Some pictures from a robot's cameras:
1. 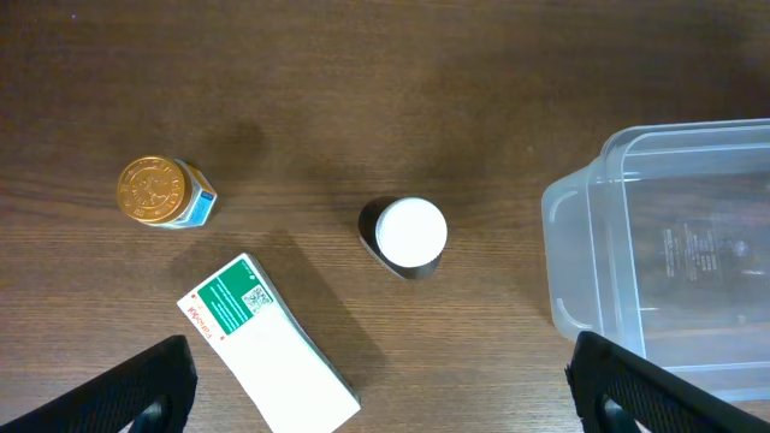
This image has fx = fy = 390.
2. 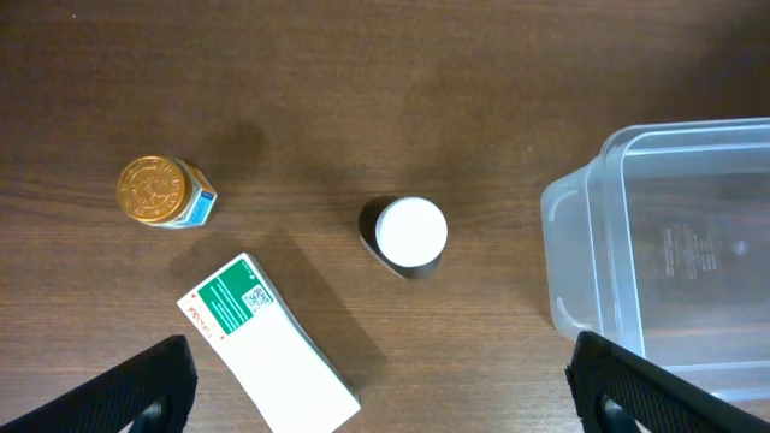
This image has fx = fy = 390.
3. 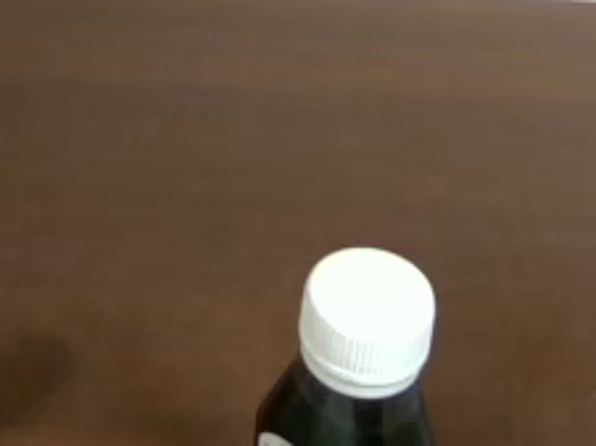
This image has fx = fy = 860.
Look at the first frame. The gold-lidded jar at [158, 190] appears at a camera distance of 8.7 in.
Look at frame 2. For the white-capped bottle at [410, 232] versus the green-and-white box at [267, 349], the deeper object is the green-and-white box.
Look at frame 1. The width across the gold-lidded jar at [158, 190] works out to 1.5 in.
